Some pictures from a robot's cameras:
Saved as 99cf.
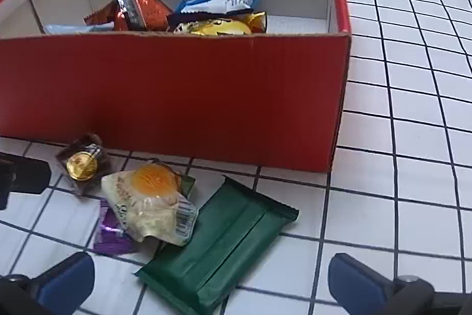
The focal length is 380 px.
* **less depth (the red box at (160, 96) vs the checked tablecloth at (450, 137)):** The red box.
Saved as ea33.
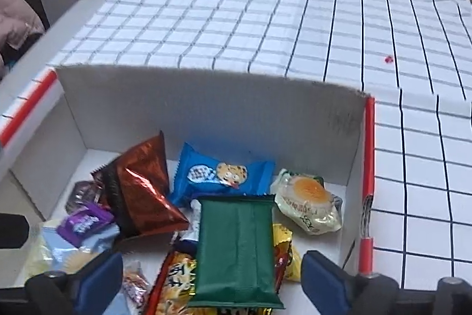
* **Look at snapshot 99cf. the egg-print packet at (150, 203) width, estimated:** 1.5 inches.
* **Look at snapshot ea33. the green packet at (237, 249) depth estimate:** 8.9 inches.
